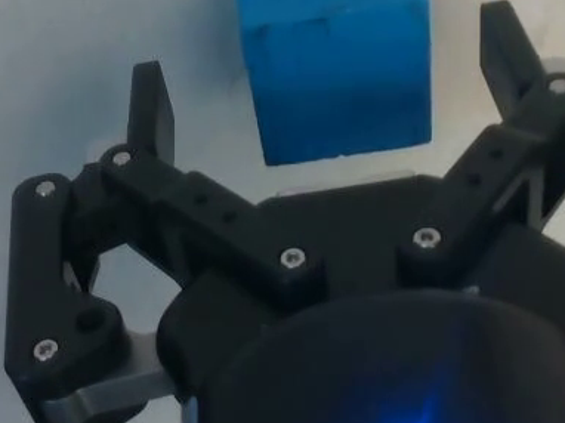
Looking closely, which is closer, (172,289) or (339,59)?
(339,59)

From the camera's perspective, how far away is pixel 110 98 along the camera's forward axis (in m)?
0.307

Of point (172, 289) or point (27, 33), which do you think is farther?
point (172, 289)

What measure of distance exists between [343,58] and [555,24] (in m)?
0.095

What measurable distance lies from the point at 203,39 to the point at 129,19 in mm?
25

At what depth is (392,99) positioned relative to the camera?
24.8 cm

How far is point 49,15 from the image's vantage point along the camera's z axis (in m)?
0.283

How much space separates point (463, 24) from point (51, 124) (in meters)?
0.145

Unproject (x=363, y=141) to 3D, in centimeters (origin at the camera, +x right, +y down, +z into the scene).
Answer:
(2.3, -2.0, 25.7)

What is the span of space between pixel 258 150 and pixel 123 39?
6.6 centimetres

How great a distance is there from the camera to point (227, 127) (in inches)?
12.55

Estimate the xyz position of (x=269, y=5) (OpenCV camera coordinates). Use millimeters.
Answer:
(-3, -55, 240)

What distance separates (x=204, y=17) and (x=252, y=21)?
0.182ft

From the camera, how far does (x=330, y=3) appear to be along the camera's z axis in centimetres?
23.6

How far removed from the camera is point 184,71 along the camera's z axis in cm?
30.1

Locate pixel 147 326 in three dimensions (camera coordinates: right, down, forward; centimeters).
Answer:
(-5.9, 5.0, 39.0)

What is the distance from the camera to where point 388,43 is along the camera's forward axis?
23.7cm

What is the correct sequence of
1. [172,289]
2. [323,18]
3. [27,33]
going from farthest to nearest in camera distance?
[172,289]
[27,33]
[323,18]

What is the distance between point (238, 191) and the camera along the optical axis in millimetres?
341

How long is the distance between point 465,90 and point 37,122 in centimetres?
14.9

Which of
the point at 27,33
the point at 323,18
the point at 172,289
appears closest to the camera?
the point at 323,18

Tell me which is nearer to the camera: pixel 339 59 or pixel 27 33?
pixel 339 59

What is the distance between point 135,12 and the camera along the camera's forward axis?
28.4 cm
